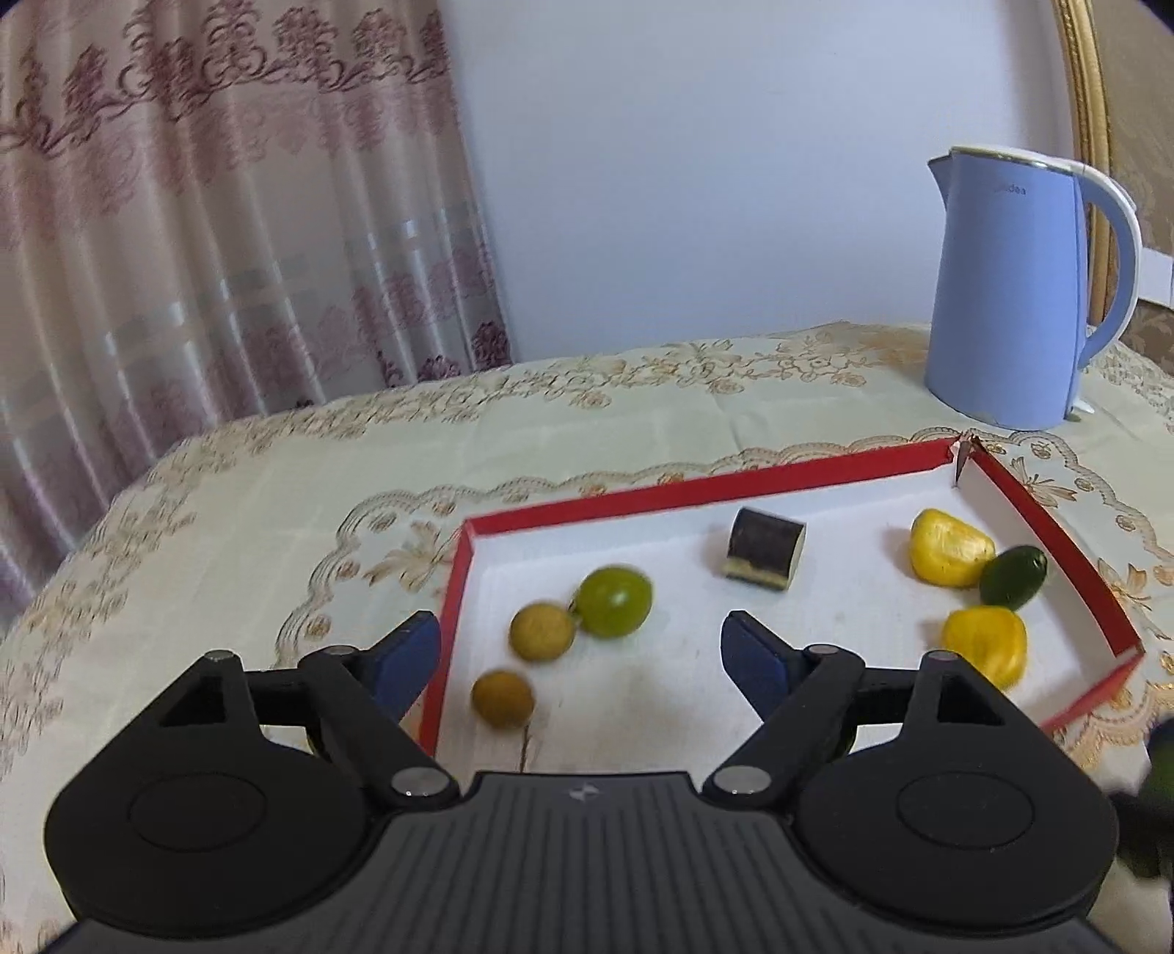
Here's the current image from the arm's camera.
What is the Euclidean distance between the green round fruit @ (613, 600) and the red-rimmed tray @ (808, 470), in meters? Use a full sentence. The green round fruit and the red-rimmed tray are 0.143 m apart.
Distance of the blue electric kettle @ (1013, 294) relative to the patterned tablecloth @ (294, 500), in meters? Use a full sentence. The direct distance between the patterned tablecloth and the blue electric kettle works out to 0.617 m.
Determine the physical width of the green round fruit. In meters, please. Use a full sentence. The width of the green round fruit is 0.035 m.
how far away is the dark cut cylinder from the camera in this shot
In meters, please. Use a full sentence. The z-distance from the camera to the dark cut cylinder is 0.250 m.
